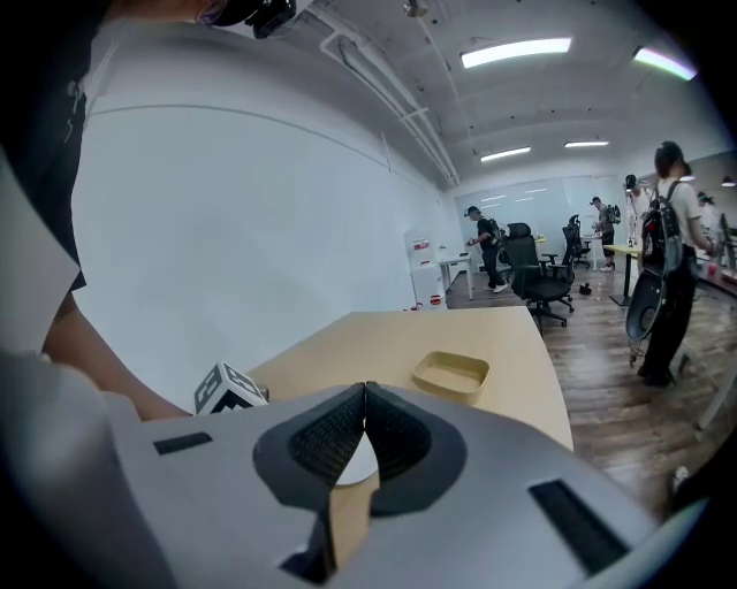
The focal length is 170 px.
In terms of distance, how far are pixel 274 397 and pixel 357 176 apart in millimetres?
1603

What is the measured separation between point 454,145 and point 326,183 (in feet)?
14.165

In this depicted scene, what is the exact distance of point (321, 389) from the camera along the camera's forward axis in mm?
455

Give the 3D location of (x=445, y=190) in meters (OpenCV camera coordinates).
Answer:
(2.095, -2.875, 4.115)

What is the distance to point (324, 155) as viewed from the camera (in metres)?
1.032

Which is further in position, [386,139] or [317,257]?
[386,139]

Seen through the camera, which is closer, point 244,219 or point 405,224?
point 244,219

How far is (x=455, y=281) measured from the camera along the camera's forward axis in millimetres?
4092

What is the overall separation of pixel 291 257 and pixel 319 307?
320 mm

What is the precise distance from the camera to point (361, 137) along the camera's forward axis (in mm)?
1402

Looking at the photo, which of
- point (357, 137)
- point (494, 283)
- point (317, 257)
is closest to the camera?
point (317, 257)

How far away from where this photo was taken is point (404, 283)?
6.016 feet

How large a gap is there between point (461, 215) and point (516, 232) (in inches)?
123.76

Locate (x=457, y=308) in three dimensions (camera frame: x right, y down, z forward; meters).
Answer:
(1.337, 0.206, 2.434)

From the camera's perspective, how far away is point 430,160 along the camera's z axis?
3.248 metres

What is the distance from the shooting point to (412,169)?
2.475 m

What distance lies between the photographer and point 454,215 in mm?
4214

